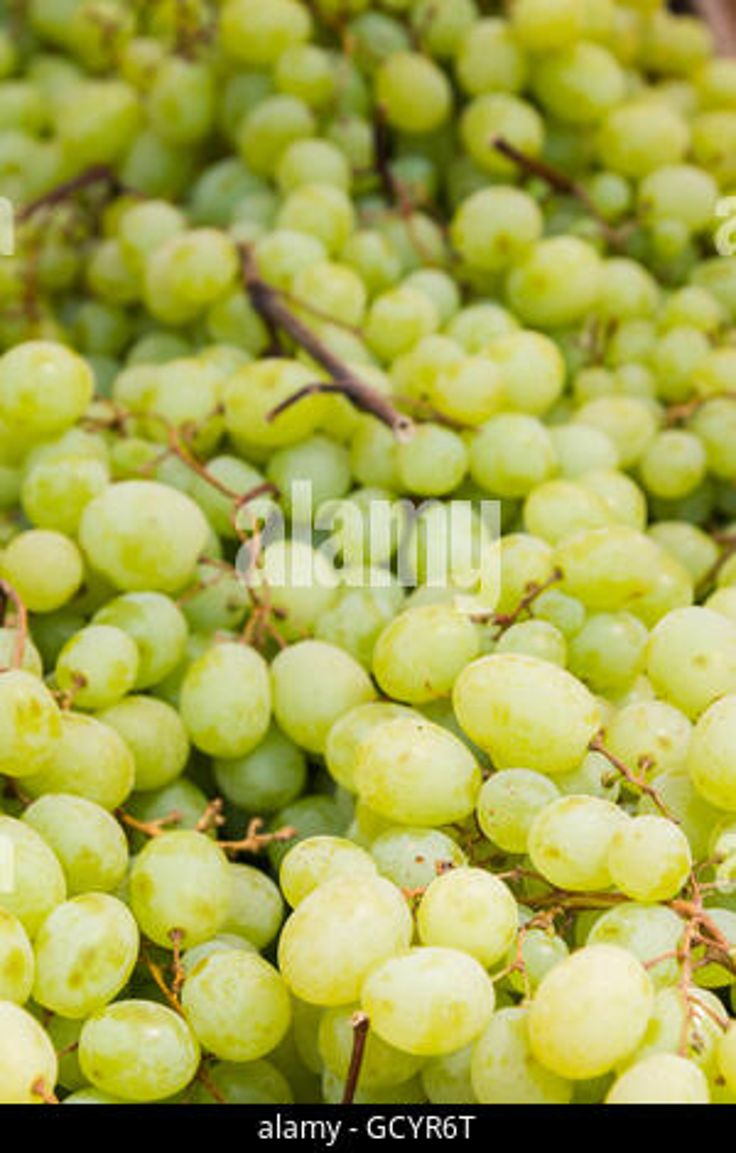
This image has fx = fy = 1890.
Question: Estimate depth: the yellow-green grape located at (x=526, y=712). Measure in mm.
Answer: It's roughly 302 mm from the lens.

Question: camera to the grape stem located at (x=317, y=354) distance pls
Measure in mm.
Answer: That's 396 mm.

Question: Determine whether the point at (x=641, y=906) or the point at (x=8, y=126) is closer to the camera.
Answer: The point at (x=641, y=906) is closer to the camera.

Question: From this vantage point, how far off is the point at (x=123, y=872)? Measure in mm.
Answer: I'd estimate 310 mm.

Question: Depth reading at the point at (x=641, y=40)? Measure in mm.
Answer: 515 mm, roughly.

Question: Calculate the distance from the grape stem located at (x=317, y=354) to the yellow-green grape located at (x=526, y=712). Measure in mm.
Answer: Just about 121 mm.

